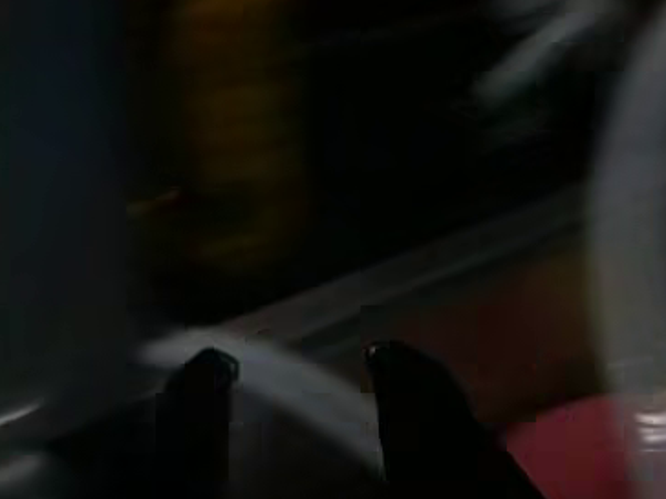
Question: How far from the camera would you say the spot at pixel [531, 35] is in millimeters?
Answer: Close to 369 mm.

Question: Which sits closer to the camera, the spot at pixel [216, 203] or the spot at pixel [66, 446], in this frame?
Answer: The spot at pixel [66, 446], I think.

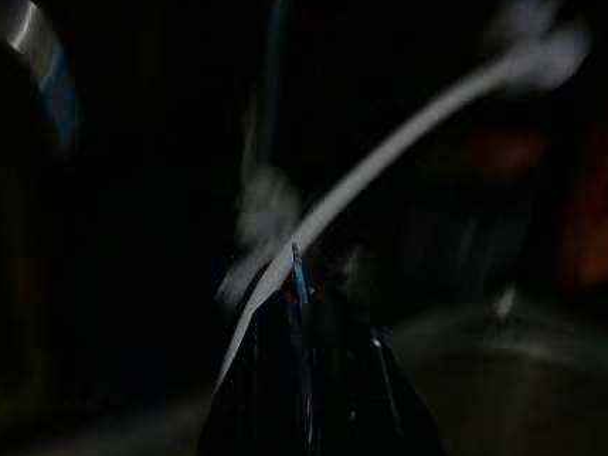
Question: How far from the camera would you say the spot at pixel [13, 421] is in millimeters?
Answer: Close to 328 mm.

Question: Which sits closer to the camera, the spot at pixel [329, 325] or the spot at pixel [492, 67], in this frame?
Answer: The spot at pixel [329, 325], I think.

